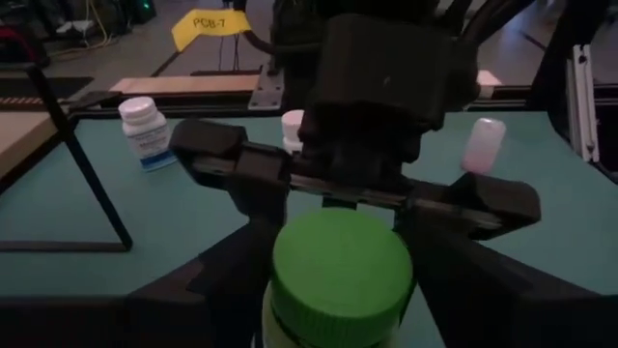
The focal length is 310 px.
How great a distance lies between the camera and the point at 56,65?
3082 mm

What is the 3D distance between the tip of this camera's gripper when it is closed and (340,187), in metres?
0.052

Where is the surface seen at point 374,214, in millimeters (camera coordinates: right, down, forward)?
(67, 39, 333)

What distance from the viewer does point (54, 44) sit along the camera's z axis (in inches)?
136.89

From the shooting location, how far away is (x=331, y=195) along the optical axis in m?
0.165

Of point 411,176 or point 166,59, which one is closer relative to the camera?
point 411,176

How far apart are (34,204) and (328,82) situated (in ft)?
1.368

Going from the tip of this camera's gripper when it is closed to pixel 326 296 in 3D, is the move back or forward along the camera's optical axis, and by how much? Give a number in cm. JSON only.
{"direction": "back", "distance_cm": 2.8}

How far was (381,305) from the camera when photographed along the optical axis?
0.265ft

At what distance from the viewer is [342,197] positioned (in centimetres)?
16.4

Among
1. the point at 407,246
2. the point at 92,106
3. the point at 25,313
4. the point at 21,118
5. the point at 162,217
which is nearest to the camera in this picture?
the point at 25,313

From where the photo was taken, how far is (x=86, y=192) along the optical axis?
37.3cm

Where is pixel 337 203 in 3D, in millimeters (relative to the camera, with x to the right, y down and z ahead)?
(14, 14, 171)

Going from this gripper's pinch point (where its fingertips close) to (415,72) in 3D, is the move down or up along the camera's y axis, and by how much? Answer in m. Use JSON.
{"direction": "up", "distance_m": 0.055}

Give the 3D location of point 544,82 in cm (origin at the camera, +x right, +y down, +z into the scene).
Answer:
(33.4, -13.5, 44.3)

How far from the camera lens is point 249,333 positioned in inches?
3.29

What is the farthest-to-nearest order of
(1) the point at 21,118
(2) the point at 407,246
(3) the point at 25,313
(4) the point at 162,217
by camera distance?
(4) the point at 162,217, (1) the point at 21,118, (2) the point at 407,246, (3) the point at 25,313

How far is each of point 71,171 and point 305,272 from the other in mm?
447

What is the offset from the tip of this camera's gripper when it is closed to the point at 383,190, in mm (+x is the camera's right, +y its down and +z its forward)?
(27, -12, 52)

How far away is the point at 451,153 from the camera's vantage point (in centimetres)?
40.5

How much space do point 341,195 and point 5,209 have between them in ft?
1.363

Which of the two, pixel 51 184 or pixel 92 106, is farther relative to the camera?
pixel 92 106

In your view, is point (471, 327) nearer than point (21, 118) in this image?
Yes

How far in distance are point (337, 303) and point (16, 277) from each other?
1.158 feet

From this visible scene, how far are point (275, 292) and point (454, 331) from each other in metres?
0.048

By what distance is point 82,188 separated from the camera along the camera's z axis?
381mm
